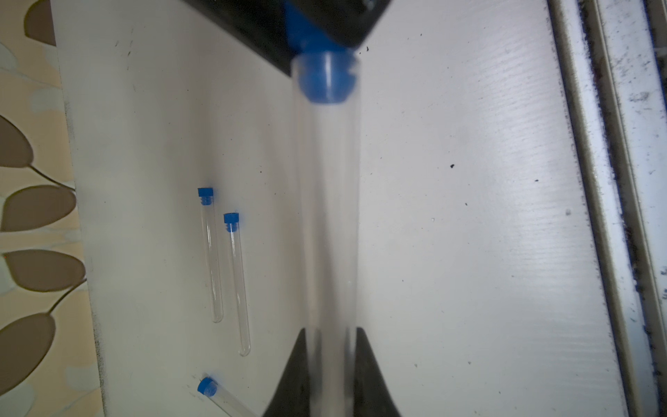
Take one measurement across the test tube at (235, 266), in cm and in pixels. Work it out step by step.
True span: about 16.6 cm
Opposite edges: (230, 212), (244, 356)
Apparent span = sqrt((244 - 230)^2 + (356 - 212)^2) = 145 px
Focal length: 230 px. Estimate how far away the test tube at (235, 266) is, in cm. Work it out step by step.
Distance from the camera = focal length * true span / apparent span = 230 * 16.6 / 145 = 26.3 cm
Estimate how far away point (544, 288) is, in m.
0.173
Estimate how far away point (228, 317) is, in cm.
29.5
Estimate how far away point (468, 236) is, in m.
0.191
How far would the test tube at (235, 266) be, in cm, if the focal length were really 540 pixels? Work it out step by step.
Distance from the camera = focal length * true span / apparent span = 540 * 16.6 / 145 = 61.8 cm
